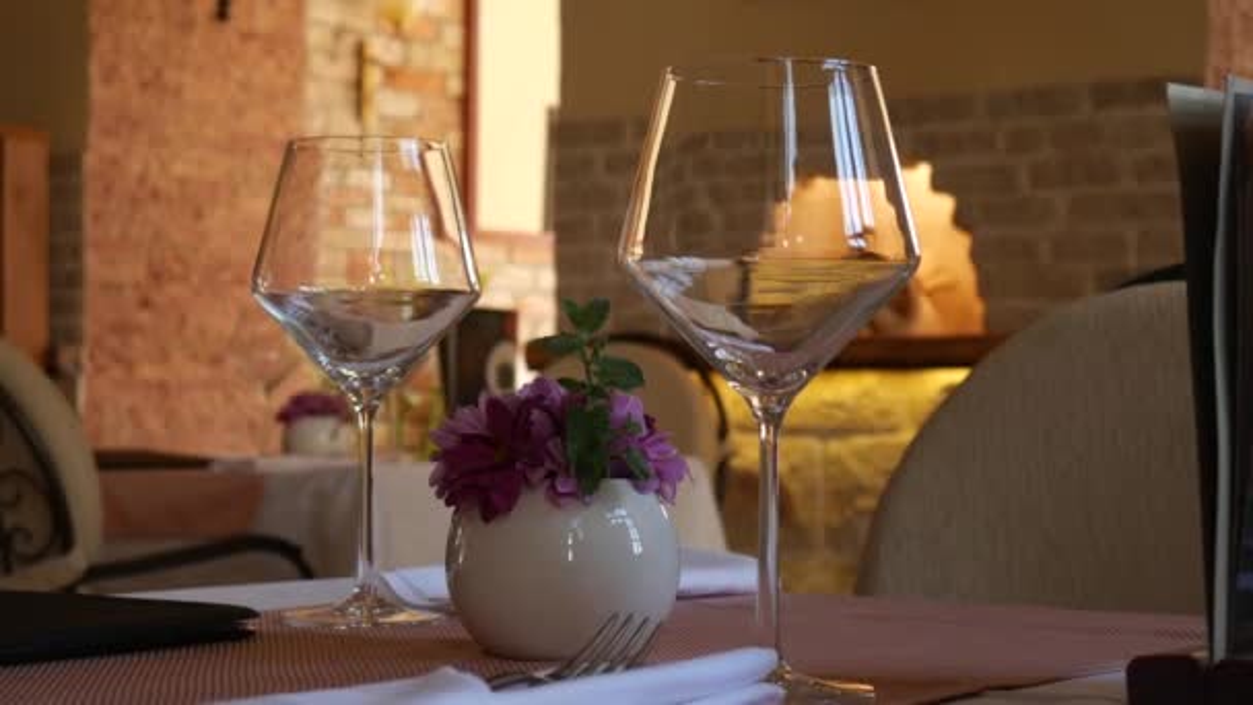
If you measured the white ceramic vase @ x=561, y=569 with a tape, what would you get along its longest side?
8.8cm
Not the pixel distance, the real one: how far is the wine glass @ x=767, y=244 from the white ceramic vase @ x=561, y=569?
18.5cm
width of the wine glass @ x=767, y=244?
10.3cm
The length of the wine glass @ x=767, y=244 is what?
21.9cm
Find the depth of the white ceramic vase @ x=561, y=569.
127.9cm
